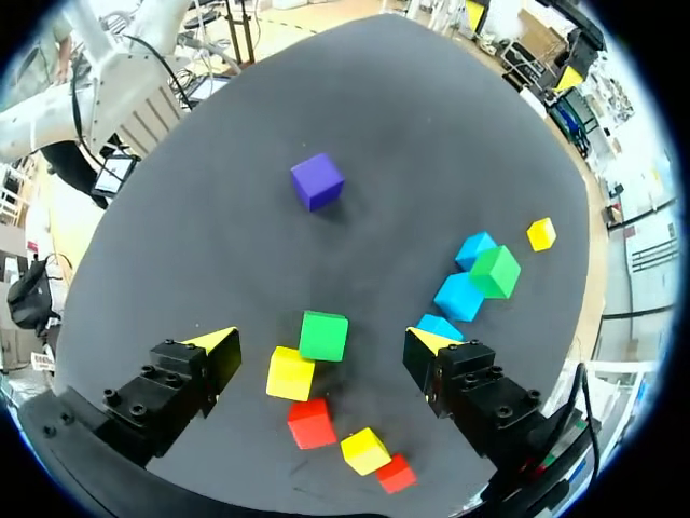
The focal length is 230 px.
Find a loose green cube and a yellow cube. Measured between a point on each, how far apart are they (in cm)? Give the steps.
Loose green cube: pixel (325, 334), depth ≈ 14.0 cm
Yellow cube: pixel (292, 373), depth ≈ 13.4 cm
Offset across the image ≈ 3.5 cm
Depth offset = 14.0 - 13.4 = 0.6 cm
Straight-line distance = √(offset across the image² + depth offset²) = √(3.5² + 0.6²) = 3.6 cm
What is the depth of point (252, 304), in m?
0.168
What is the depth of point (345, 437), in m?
0.153
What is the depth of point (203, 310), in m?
0.163
